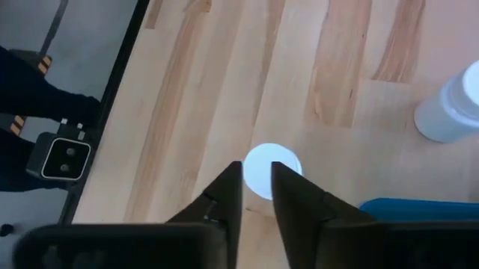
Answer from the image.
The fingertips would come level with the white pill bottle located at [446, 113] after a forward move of 2.2 inches.
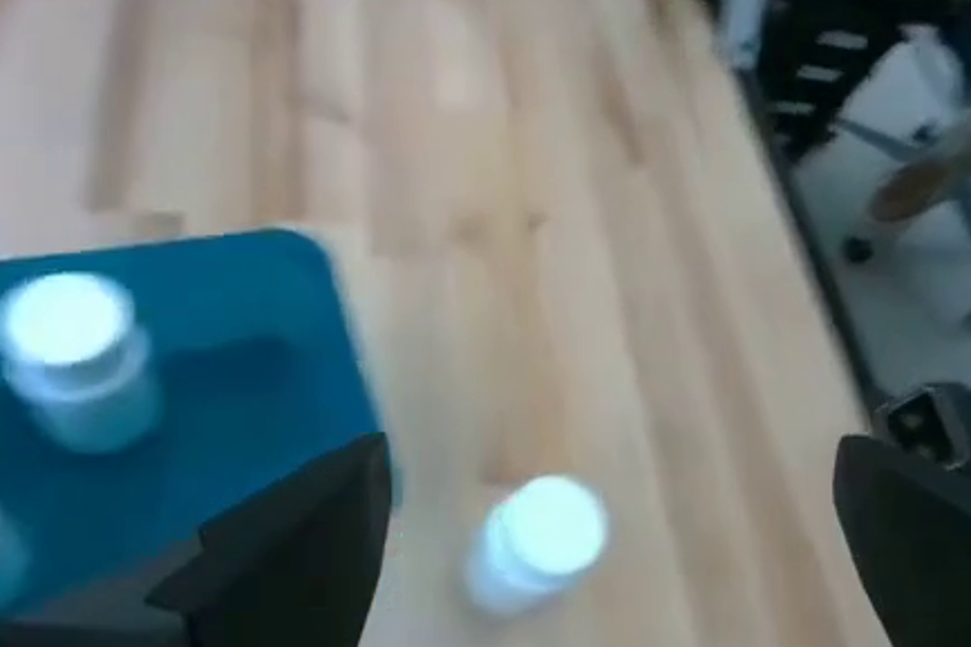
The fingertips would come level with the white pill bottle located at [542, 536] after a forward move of 4.7 inches.
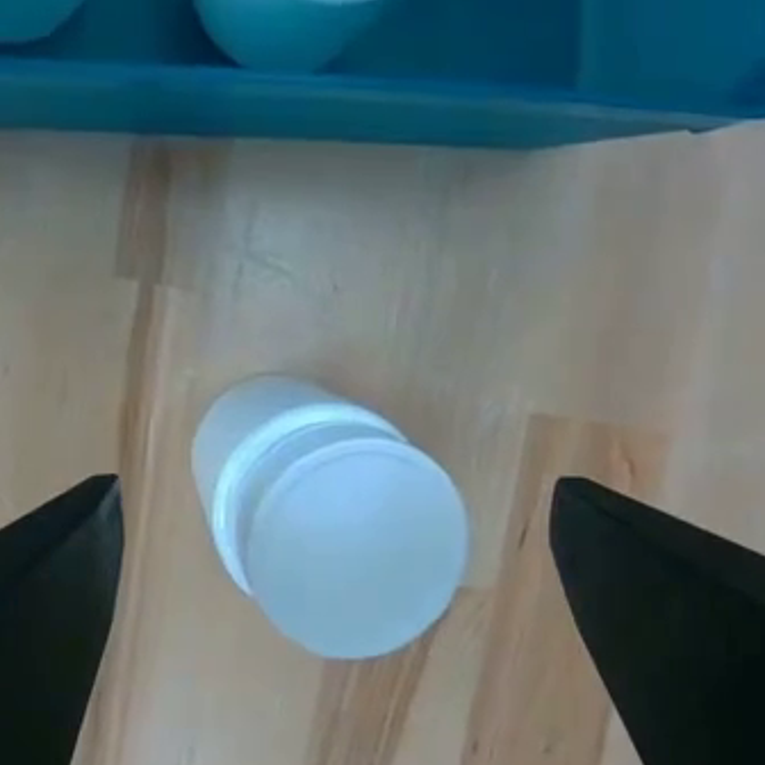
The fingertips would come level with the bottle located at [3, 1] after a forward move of 2.7 inches.
